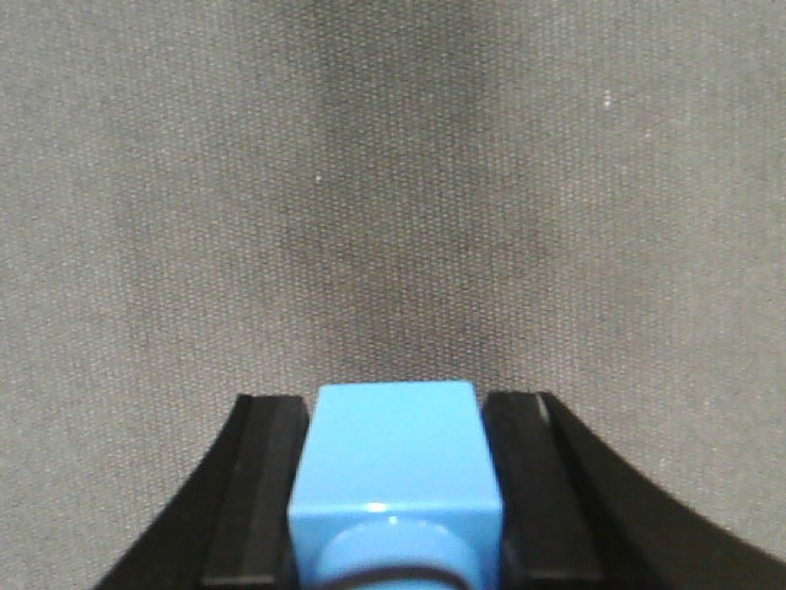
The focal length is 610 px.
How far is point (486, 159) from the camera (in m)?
0.184
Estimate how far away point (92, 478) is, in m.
0.199
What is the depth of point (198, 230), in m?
0.191
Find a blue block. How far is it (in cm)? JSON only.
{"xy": [397, 488], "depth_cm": 8.2}
